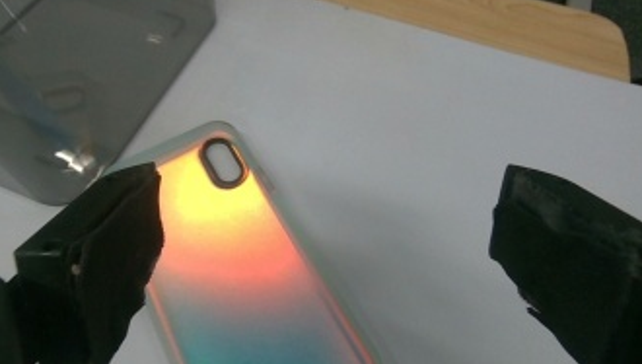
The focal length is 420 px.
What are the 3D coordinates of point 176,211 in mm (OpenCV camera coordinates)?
(-71, 14, 202)

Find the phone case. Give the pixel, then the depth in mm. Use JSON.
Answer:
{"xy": [255, 273], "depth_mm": 192}

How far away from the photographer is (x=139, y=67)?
0.200 m

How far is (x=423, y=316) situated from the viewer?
191 millimetres

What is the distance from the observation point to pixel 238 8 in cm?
27.9

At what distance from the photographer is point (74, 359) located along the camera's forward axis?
0.064 meters

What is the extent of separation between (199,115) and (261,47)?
0.213 ft

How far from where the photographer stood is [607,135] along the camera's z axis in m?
0.255

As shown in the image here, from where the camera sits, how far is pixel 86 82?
166 millimetres

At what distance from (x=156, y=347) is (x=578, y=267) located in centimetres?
15.7

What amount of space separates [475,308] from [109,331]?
16.6cm

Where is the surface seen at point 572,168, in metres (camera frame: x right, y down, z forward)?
(0.135, -0.008, 0.240)

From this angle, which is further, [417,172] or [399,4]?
[399,4]

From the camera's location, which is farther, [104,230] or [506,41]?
[506,41]

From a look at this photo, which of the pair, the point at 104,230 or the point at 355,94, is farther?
the point at 355,94

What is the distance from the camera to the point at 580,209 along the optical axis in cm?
7.6

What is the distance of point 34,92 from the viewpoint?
14.1cm

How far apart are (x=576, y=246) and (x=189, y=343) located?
0.492 ft
